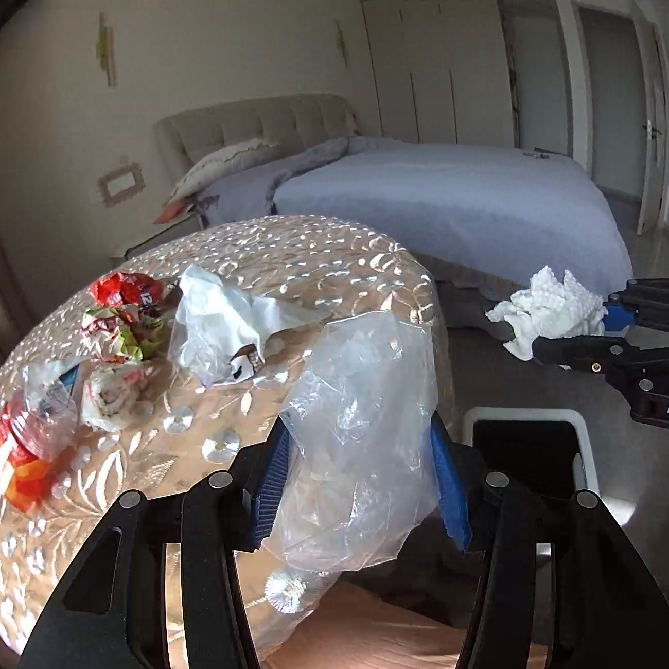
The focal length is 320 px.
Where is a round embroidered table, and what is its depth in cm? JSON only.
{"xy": [303, 247], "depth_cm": 39.3}
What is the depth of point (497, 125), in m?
2.362
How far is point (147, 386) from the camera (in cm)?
21.8
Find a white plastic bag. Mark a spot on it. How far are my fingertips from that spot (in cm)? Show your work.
Where the fingertips would meet: at (355, 426), depth: about 13.1 cm
White plastic bag: at (216, 319), depth: about 20.2 cm
Ahead = object depth - fingertip depth = 20.2 - 13.1 = 7.1 cm
Right of the fingertips: about -9.5 cm
Down from the fingertips: about -5.1 cm
Distance = sqrt(ahead^2 + right^2 + down^2) = sqrt(7.1^2 + (-9.5)^2 + (-5.1)^2) = 12.9 cm
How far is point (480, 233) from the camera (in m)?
0.771
